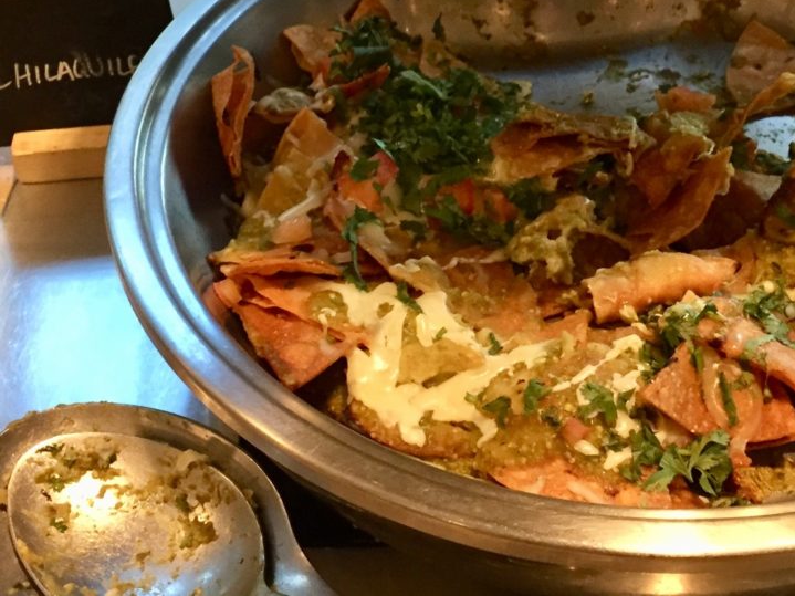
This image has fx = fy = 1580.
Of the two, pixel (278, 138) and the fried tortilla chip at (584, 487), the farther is pixel (278, 138).
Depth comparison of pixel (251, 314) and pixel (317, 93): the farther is pixel (317, 93).
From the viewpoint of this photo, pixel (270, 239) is 66cm away.
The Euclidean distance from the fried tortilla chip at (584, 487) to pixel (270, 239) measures 17cm.
